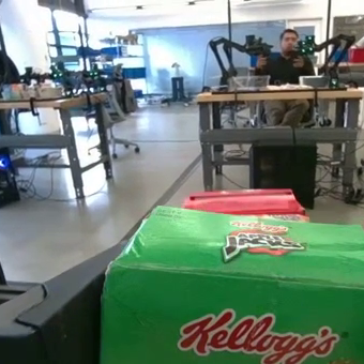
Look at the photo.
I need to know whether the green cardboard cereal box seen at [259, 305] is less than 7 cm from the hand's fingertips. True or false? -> True.
